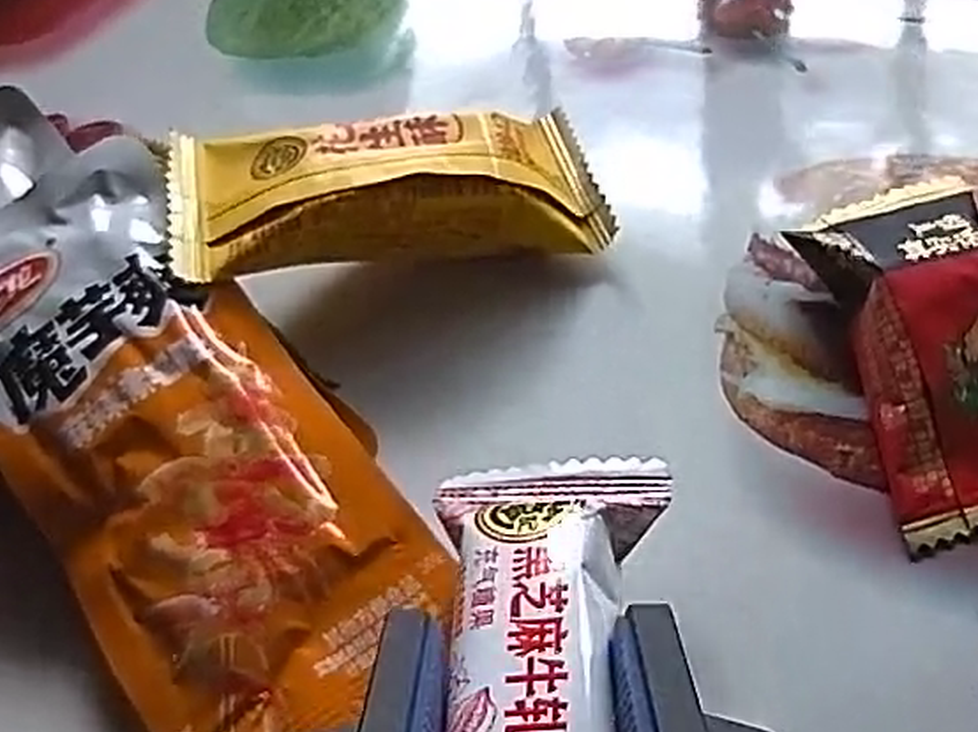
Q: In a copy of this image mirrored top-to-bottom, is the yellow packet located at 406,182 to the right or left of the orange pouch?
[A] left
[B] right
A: B
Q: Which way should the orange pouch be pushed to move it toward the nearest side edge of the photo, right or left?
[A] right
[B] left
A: B
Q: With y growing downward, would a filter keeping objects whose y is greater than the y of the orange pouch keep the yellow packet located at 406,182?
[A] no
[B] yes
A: A
